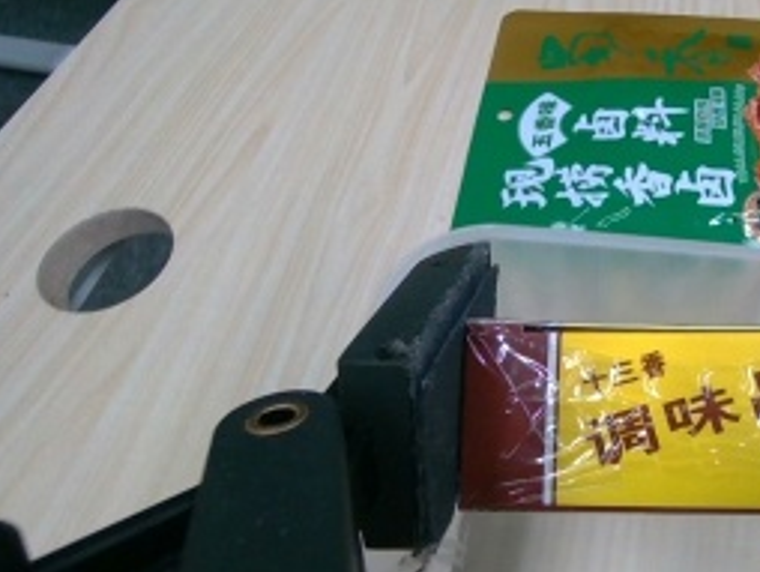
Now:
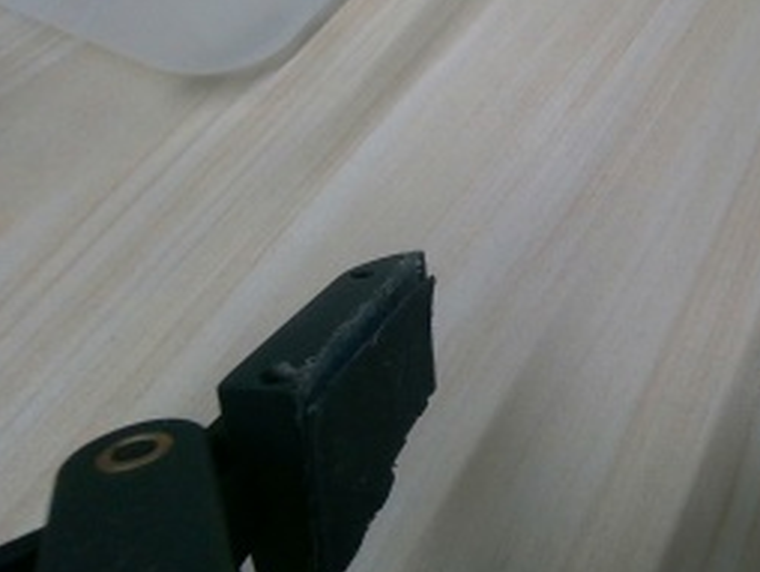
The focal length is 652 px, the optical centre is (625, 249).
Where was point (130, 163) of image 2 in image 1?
out of view
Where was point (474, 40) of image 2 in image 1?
out of view
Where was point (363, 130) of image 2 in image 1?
out of view
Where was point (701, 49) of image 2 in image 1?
out of view
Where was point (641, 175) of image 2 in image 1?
out of view
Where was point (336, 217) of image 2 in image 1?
out of view
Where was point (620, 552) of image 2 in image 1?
out of view
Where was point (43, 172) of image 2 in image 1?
out of view
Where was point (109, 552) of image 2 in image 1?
on the gripper
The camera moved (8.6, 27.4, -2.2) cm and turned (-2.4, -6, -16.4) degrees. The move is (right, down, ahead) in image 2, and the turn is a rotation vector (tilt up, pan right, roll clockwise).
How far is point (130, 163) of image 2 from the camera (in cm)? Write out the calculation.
In image 1: out of view, so can't triangulate
Depth by eye ~ 14.4 cm
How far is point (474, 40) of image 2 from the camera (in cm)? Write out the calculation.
In image 1: out of view, so can't triangulate
Depth by eye ~ 17.1 cm
